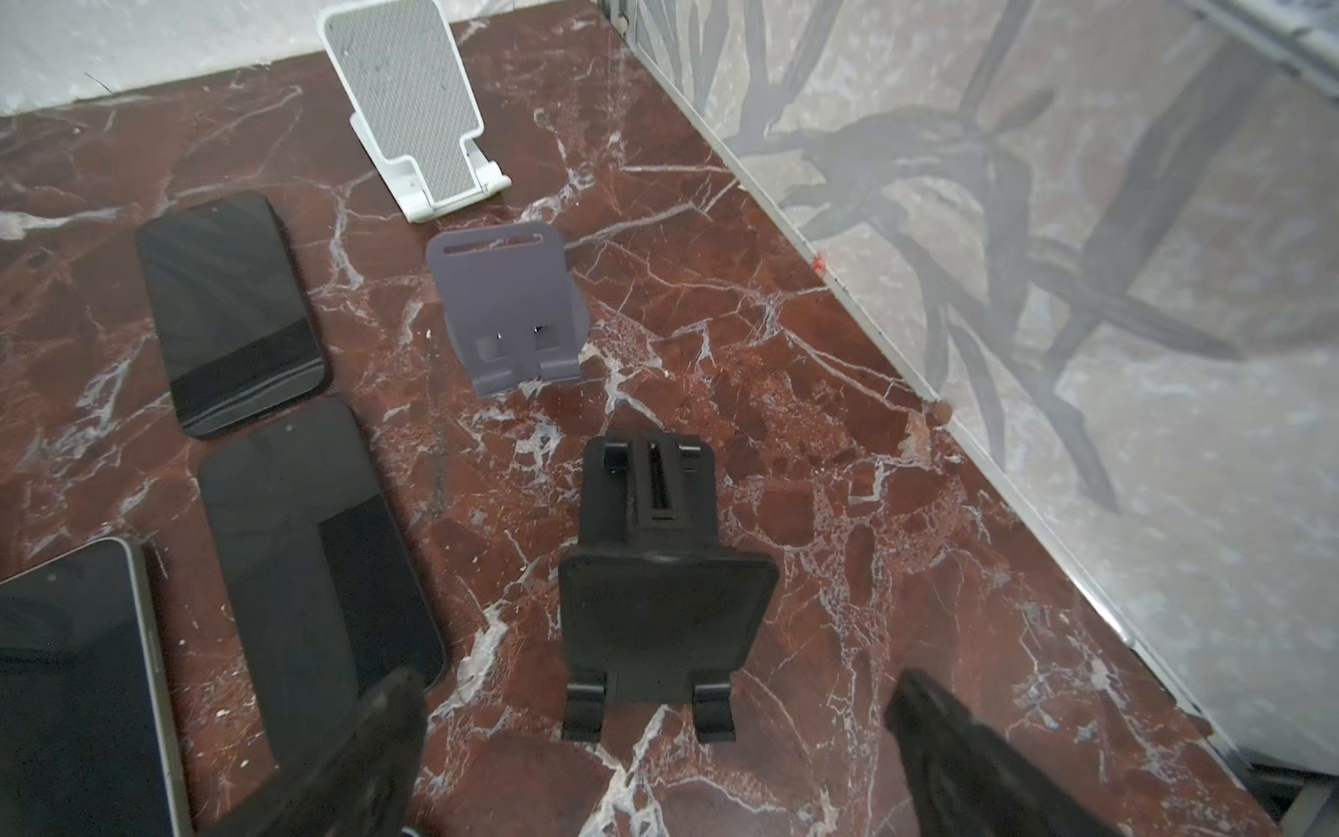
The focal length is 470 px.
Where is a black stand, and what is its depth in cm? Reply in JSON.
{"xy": [663, 602], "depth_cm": 15.2}
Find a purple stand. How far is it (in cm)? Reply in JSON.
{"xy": [508, 311], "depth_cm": 23.0}
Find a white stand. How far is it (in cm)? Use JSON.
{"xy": [420, 109], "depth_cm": 27.7}
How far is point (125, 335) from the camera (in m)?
0.262
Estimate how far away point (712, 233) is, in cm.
33.3
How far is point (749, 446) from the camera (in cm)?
26.9
